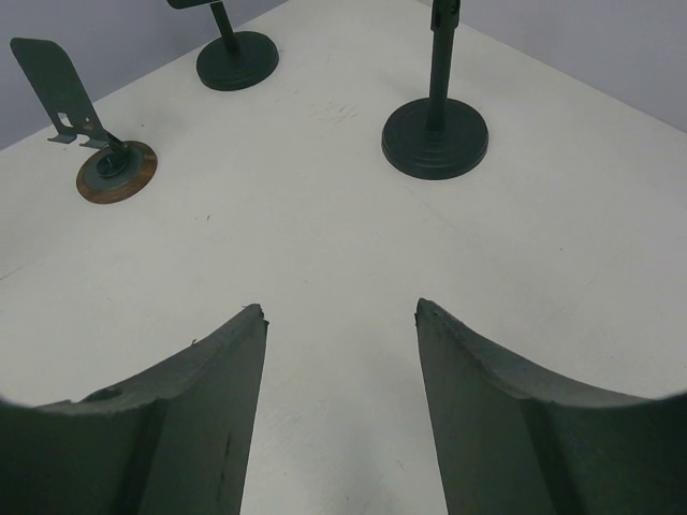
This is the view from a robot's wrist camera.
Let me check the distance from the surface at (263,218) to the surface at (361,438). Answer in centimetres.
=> 23.1 cm
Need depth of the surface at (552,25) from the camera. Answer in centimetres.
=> 47.3 cm
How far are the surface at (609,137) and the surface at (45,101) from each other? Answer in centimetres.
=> 57.5 cm
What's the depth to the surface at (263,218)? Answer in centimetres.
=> 42.7 cm
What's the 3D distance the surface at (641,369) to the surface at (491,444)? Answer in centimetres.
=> 31.2 cm
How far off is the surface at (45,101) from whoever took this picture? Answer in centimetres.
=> 41.2 cm
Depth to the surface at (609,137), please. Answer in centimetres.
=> 43.4 cm
